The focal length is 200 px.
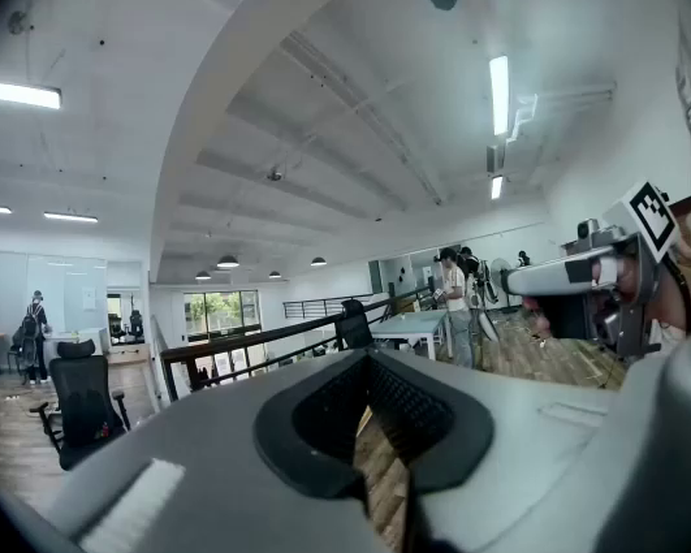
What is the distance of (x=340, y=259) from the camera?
298.30 inches

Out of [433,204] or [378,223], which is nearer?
[433,204]

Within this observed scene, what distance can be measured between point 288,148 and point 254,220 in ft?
10.254

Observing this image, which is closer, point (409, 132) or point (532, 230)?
point (409, 132)

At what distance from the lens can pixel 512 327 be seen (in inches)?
124.79

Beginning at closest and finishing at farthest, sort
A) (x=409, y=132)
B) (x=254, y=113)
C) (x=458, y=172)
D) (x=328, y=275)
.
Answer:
(x=254, y=113) → (x=409, y=132) → (x=458, y=172) → (x=328, y=275)

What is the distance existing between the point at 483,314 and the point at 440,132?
2.950m

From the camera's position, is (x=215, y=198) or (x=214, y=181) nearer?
(x=214, y=181)

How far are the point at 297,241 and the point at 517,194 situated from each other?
766.7cm

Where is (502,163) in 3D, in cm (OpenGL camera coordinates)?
(254.0, 182.6, -228.2)

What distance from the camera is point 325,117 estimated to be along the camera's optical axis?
7.623 ft

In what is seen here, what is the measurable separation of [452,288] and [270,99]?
329.5cm

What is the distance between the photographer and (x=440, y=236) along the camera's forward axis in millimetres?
5662

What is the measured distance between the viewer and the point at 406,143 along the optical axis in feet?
8.855

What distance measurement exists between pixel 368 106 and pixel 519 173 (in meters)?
4.372

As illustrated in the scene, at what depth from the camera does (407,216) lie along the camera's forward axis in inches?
244.57

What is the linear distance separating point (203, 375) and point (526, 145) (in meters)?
12.302

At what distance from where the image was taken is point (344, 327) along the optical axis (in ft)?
6.189

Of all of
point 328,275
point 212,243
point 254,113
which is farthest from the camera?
point 328,275

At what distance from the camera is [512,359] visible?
6.653 feet

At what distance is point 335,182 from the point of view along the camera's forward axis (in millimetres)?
4331

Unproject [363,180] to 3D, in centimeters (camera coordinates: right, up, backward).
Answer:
(37.9, 216.5, -407.9)

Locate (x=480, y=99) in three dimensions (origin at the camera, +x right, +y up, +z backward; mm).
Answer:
(1846, 2478, -1718)
